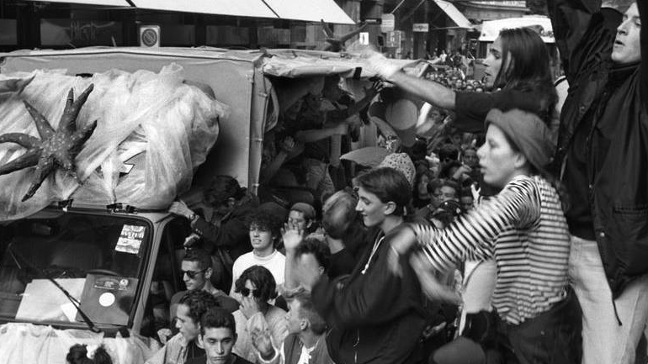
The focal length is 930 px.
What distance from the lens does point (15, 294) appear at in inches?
213

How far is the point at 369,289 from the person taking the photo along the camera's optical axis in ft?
12.4

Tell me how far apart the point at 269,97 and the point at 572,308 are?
412 cm

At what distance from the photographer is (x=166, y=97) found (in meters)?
6.26

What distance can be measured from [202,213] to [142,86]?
985 mm

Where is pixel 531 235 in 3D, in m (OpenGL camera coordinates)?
(0.71, -0.18, -3.21)

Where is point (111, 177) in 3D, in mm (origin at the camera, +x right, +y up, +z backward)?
(-1323, 26, -5731)

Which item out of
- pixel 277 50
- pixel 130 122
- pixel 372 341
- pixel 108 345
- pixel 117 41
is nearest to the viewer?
pixel 372 341

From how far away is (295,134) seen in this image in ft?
28.1

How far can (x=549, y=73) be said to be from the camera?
13.8ft

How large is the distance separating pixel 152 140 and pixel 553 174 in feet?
10.1

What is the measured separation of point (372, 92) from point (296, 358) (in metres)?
3.70

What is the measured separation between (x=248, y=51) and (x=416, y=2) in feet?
142

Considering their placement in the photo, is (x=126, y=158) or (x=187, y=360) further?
(x=126, y=158)

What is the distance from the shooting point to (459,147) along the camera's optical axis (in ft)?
43.3

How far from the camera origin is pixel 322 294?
12.3 feet

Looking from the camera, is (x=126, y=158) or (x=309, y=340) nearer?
(x=309, y=340)

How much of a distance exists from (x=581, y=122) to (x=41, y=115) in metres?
3.76

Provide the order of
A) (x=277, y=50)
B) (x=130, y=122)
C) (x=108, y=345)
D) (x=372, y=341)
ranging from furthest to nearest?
(x=277, y=50)
(x=130, y=122)
(x=108, y=345)
(x=372, y=341)

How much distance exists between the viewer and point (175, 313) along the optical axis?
5268 millimetres

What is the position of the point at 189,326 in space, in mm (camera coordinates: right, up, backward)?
(-696, -751, -4797)

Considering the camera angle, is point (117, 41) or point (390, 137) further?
point (117, 41)

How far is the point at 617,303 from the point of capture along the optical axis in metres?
3.50
